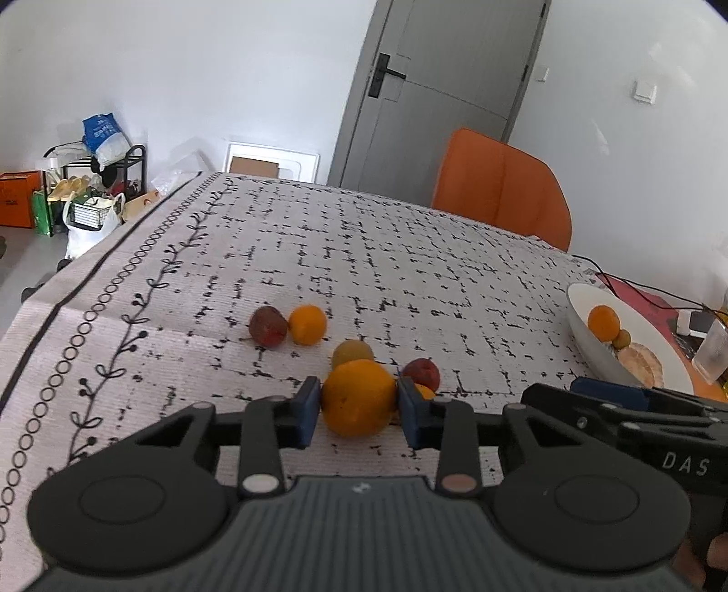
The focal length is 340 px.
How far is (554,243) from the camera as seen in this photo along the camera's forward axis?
0.836 meters

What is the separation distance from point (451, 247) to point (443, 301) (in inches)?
5.63

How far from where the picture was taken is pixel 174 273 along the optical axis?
230 mm

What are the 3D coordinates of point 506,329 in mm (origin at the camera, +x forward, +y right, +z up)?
(294, 134, -23)

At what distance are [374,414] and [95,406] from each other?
0.468 ft

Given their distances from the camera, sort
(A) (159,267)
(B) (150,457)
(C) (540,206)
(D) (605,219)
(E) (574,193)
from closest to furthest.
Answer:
1. (B) (150,457)
2. (A) (159,267)
3. (C) (540,206)
4. (D) (605,219)
5. (E) (574,193)

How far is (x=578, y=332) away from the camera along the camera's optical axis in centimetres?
28.0

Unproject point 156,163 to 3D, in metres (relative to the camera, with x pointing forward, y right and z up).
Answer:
(1.448, -1.095, 0.749)

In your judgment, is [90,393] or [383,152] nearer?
[90,393]

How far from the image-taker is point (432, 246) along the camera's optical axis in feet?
1.305

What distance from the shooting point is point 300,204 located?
0.409 meters

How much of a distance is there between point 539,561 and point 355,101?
1.723 metres

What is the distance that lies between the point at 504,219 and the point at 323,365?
811 millimetres

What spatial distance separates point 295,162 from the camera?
1.566m

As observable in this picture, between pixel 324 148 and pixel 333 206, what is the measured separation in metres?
1.319

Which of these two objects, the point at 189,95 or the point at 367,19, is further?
the point at 189,95

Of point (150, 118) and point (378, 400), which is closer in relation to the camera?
point (378, 400)

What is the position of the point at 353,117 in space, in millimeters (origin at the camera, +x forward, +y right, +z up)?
(1474, -40, 911)

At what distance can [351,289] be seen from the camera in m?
0.273

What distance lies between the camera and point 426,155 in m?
1.631

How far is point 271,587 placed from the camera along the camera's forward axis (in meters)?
0.034

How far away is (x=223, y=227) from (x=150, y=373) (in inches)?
7.68

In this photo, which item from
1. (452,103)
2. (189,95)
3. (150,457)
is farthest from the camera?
(452,103)
